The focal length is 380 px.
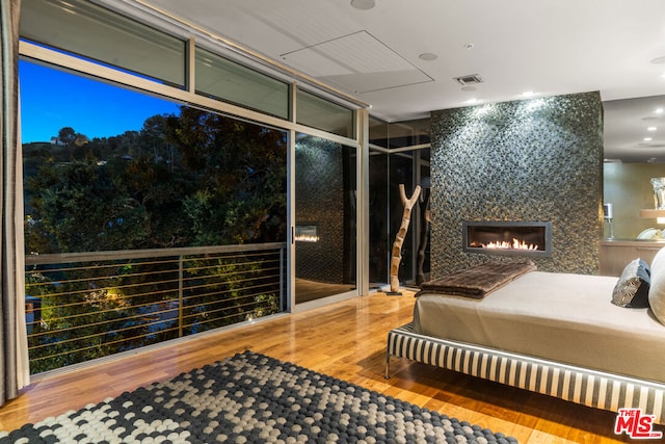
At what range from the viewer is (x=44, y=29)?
2.62 m

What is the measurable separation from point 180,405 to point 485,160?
15.8ft

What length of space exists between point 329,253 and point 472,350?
3147mm

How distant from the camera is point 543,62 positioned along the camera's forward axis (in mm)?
3869

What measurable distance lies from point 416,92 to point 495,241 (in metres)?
2.36

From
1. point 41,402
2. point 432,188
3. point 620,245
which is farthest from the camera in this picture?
point 432,188

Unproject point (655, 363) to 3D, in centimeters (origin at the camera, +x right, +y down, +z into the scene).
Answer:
(158, 69, 188)

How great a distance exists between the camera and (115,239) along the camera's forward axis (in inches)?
216

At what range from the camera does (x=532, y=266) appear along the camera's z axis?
395 cm

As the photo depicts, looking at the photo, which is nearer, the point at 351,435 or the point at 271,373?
the point at 351,435

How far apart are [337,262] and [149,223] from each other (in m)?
2.96

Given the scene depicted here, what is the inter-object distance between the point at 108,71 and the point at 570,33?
3749 millimetres

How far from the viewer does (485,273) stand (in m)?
3.25

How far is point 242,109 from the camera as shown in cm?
393

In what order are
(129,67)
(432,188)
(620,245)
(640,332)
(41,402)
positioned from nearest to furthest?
1. (640,332)
2. (41,402)
3. (129,67)
4. (620,245)
5. (432,188)

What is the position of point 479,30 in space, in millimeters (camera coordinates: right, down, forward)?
(1241, -1614, 3240)

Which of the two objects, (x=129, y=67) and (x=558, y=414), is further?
(x=129, y=67)

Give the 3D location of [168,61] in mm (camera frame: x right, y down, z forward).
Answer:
(-1428, -1396, 3348)

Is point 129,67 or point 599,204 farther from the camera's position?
point 599,204

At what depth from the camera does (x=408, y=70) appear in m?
4.18

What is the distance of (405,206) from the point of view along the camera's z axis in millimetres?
5875

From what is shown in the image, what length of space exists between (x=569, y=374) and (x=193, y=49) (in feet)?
12.2

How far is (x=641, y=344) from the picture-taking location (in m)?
1.92
